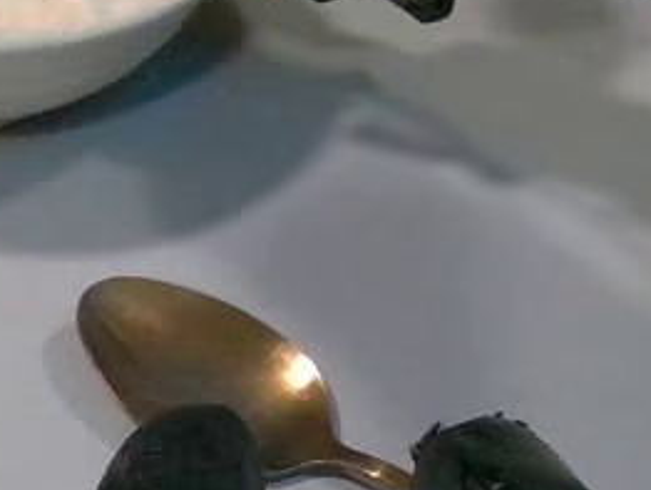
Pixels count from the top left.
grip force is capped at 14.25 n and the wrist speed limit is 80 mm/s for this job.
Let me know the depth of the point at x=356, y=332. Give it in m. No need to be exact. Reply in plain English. The depth at the point at x=356, y=332 is 0.25 metres.
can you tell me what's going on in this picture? two dark gripper fingertips are near a shiny brownish-gold spoon on a whitish surface, with a pale dish and its shadow at the top left.
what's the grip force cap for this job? 14.25 n
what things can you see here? a gold-toned spoon, part of a pale round dish, two dark gripper fingertips and a bit of something dark at the top edge.
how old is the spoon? can't tell from a photo
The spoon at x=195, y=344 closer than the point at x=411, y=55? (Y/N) Y
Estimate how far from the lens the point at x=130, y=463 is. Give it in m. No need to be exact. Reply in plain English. The distance from the camera to the point at x=130, y=463 comes out to 0.08 metres.
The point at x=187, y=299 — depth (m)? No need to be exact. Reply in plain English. The distance from the camera to the point at x=187, y=299 is 0.24 metres.
